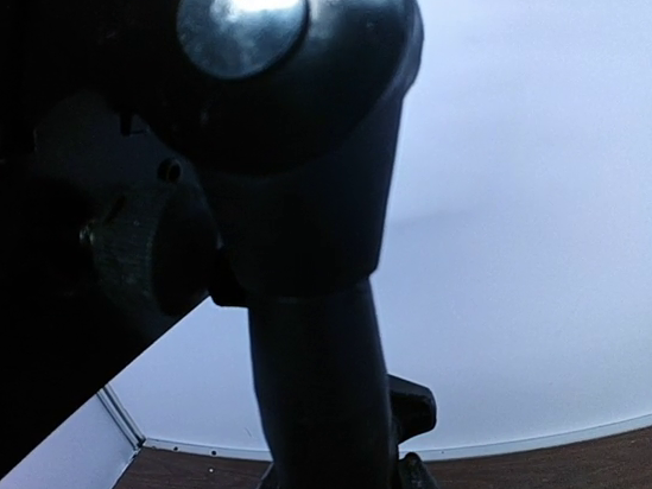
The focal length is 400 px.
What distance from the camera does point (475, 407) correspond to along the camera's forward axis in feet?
1.644

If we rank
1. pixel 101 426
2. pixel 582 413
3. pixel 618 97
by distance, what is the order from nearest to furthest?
pixel 618 97 → pixel 582 413 → pixel 101 426

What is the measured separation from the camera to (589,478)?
384 mm

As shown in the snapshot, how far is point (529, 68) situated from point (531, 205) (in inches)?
5.81

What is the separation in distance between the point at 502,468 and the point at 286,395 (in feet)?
1.812

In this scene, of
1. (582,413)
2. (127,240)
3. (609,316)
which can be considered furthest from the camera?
(582,413)

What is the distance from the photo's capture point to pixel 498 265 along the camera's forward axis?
429 millimetres

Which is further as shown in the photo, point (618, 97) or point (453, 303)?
point (453, 303)

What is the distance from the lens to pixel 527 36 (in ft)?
1.105

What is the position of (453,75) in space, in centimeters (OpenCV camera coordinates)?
(12.8, -17.3, 37.3)

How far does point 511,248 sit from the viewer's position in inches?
16.47

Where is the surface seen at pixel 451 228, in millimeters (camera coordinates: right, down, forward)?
(138, -18, 430)

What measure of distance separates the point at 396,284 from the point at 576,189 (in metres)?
0.236

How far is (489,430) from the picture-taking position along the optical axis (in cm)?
50.7

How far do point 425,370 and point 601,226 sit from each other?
0.287 metres

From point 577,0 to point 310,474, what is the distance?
0.462 metres

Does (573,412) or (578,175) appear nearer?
(578,175)

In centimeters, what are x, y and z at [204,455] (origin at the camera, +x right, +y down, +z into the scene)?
(-22.7, 38.7, 65.3)

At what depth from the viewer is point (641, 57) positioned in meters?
0.304

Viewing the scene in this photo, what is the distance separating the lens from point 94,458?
634 mm

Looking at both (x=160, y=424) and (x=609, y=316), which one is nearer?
(x=609, y=316)

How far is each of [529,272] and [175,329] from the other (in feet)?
1.677

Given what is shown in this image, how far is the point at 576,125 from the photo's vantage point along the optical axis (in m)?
0.353
